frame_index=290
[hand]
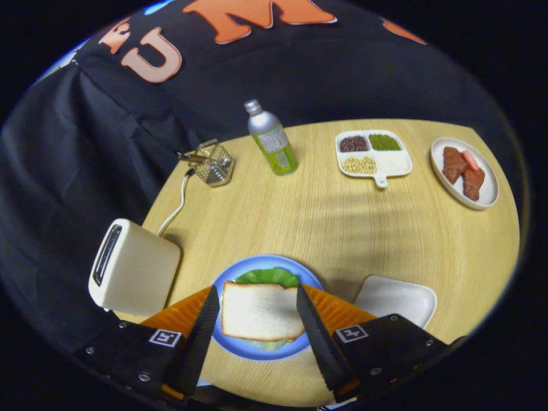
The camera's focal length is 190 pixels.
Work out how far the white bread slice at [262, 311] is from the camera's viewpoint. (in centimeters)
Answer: 21.1
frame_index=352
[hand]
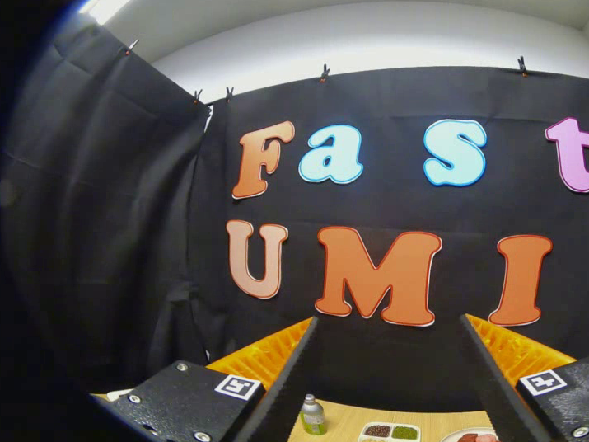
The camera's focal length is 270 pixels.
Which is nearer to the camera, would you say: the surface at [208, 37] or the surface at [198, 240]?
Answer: surface at [198, 240]
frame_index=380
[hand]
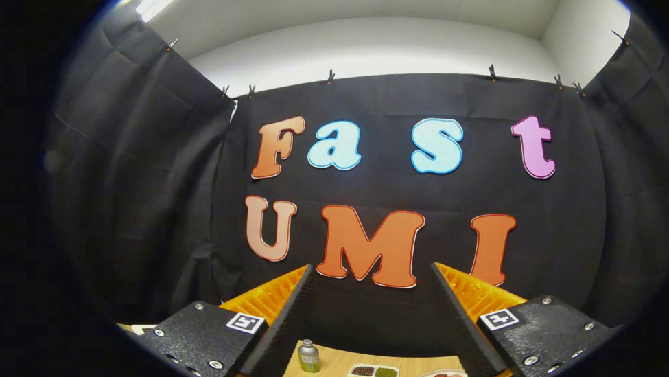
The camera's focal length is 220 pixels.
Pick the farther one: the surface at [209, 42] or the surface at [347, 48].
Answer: surface at [209, 42]
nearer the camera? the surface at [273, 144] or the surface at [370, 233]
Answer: surface at [370, 233]
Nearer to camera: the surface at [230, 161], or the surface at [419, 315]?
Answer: surface at [419, 315]
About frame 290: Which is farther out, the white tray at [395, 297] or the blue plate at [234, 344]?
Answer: blue plate
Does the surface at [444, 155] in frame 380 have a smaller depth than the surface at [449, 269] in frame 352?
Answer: Nope
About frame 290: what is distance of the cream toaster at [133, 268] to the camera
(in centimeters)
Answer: 25.3
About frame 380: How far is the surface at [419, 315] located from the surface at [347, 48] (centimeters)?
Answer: 193.8
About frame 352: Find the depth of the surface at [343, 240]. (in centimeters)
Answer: 77.1
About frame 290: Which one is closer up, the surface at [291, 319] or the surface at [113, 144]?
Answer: surface at [291, 319]
